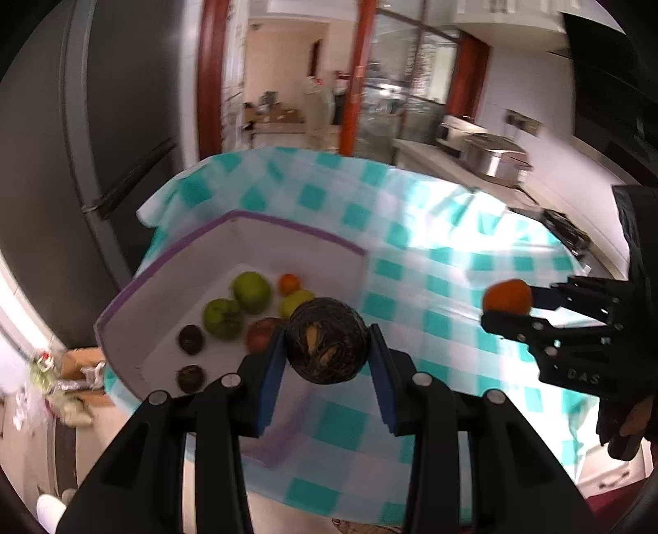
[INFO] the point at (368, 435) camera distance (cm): 26.4
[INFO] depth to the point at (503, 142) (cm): 79.3
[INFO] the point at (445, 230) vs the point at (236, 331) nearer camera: point at (236, 331)
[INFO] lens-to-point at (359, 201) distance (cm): 56.9
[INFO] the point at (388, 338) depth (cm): 38.6
